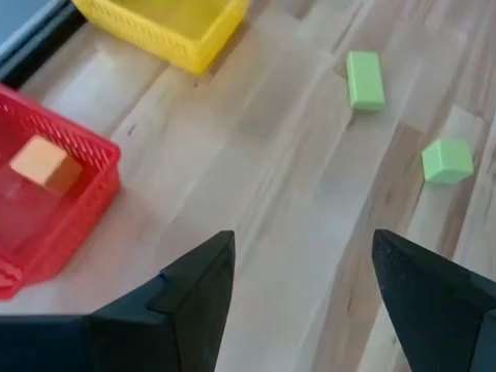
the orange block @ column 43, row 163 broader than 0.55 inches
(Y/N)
Y
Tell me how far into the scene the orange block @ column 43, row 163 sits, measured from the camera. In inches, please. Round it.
10
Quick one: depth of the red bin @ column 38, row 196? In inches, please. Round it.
10
